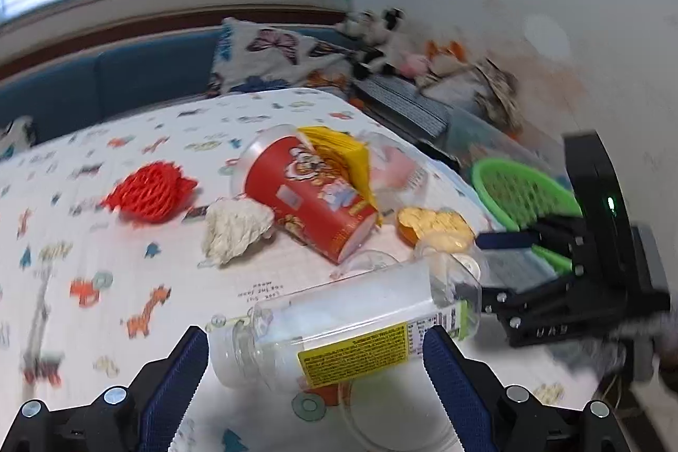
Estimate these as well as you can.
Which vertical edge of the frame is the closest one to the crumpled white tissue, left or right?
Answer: left
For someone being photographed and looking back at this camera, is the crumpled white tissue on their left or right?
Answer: right
